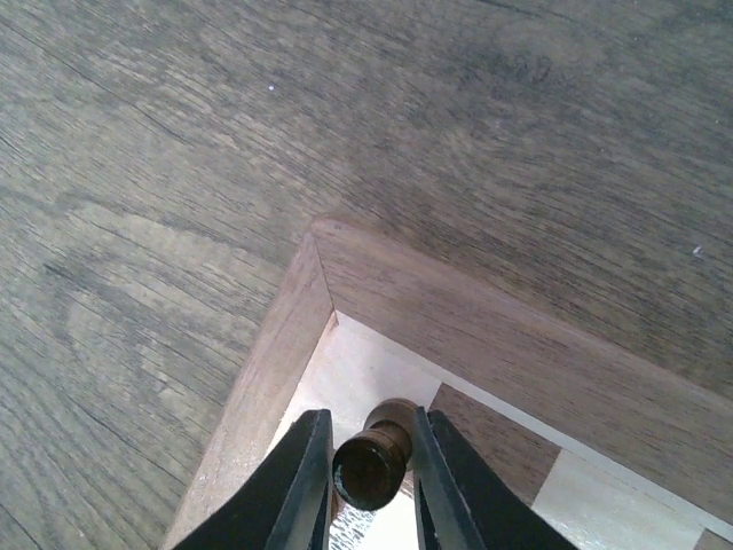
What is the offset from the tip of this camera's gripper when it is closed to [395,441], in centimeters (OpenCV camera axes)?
(0.5, 0.0, -0.3)

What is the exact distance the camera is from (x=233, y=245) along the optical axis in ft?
0.52

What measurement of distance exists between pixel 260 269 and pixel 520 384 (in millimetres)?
93

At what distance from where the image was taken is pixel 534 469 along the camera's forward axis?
103 mm

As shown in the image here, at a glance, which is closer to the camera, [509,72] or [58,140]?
[509,72]

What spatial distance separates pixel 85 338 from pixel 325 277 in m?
0.12

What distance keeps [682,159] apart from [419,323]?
0.09 m

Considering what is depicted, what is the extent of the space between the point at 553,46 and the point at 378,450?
0.407 feet

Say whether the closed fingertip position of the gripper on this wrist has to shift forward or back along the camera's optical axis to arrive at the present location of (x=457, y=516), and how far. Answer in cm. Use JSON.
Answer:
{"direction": "back", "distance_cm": 3.9}

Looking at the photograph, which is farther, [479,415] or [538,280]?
[538,280]

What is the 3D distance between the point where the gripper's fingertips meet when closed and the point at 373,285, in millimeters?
39

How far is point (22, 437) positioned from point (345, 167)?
17.5 cm

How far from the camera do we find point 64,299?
0.18 m

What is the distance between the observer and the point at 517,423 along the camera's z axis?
105 mm

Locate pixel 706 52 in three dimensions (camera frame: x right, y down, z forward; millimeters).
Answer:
(92, -60, 120)

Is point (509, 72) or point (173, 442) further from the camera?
point (173, 442)

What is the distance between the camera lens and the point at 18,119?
197 mm

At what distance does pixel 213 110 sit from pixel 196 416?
0.11 metres

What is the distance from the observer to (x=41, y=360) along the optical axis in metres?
0.18

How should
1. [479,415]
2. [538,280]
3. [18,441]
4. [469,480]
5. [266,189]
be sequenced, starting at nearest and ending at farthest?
[469,480] → [479,415] → [538,280] → [266,189] → [18,441]

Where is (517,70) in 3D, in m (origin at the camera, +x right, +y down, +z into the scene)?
(0.046, -0.062, 0.134)

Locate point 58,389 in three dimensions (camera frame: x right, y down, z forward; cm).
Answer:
(-12.4, 4.7, 18.0)

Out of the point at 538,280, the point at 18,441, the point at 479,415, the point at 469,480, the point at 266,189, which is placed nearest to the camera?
the point at 469,480

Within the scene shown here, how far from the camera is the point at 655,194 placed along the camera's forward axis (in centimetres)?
12.1

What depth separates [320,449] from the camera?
0.08 metres

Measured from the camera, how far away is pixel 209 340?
0.16 meters

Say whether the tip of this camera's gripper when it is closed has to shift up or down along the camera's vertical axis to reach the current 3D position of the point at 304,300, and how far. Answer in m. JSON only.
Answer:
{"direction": "up", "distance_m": 0.027}
